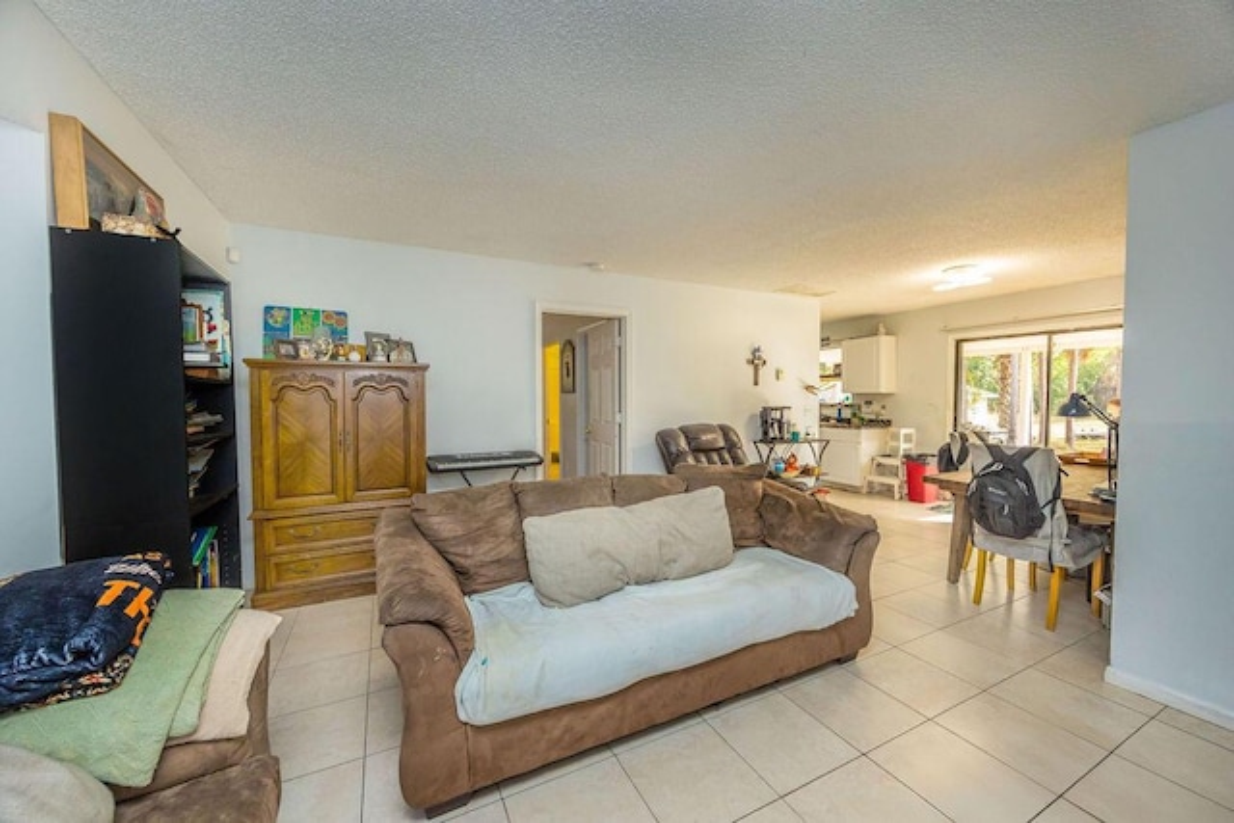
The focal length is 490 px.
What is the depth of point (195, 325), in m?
2.156
